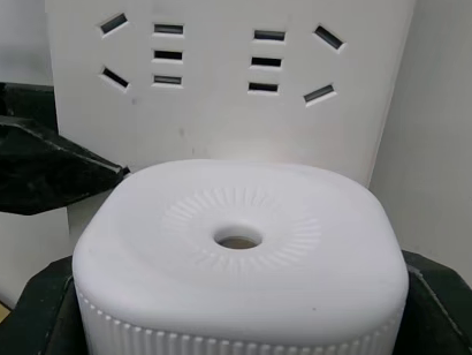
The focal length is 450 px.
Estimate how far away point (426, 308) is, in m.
0.073
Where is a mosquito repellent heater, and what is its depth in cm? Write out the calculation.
Pixel: (242, 285)
Opposite edges: (84, 326), (397, 326)
Span in the image = 397 - 84 = 313 px
Real span ≈ 4.9 cm
Distance from the camera = focal length * real span / span in the image = 450 * 4.9 / 313 = 7.0 cm
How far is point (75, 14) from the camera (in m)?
0.110
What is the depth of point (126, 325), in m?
0.066
